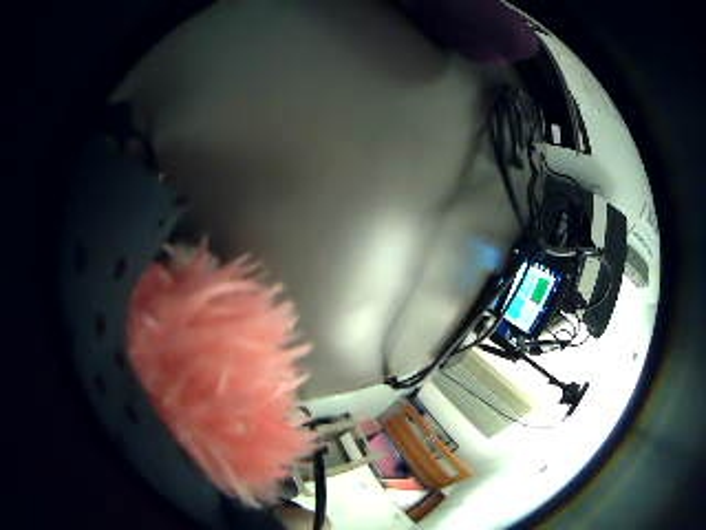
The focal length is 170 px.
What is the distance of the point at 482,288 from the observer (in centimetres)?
17.2

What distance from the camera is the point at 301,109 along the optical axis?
49mm

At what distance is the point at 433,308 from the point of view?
13.8cm

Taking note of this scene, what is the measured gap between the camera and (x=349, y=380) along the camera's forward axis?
0.132 meters
